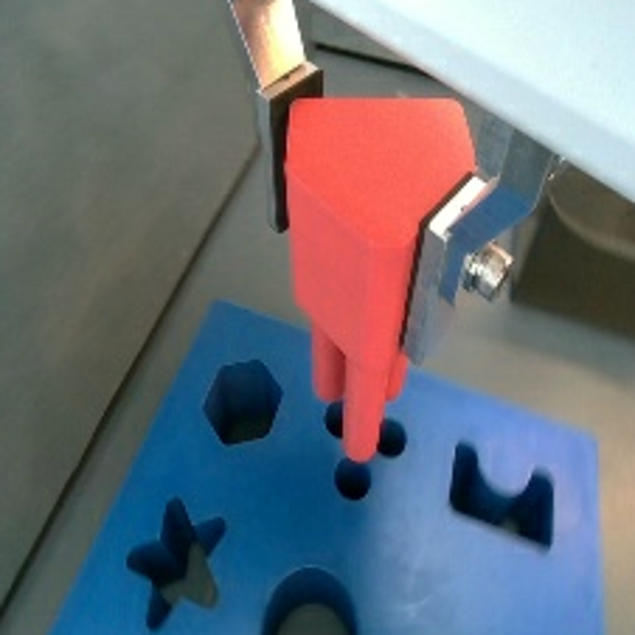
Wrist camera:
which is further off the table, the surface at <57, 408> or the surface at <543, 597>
Of the surface at <57, 408> and the surface at <543, 597>, the surface at <543, 597> is higher.

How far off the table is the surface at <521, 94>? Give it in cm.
Measured up from the table, the surface at <521, 94> is at 21.8 cm.

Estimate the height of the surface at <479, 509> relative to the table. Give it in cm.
The surface at <479, 509> is 2.7 cm above the table.

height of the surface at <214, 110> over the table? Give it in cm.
The surface at <214, 110> is 4.1 cm above the table.

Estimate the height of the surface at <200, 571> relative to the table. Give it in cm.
Relative to the table, the height of the surface at <200, 571> is 0.0 cm.

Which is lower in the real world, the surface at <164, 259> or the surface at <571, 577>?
The one that's lower is the surface at <164, 259>.

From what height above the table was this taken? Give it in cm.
The camera is 25.4 cm above the table.

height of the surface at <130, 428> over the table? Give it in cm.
Measured up from the table, the surface at <130, 428> is at 0.0 cm.

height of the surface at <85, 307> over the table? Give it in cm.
Measured up from the table, the surface at <85, 307> is at 3.9 cm.

